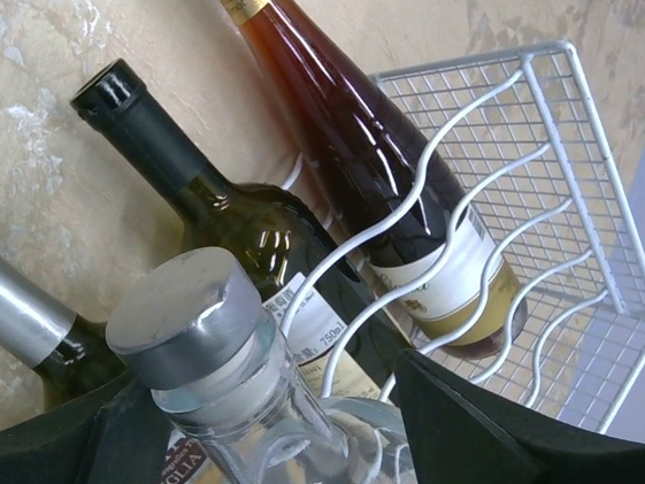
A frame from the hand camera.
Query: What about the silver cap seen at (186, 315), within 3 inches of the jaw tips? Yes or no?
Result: yes
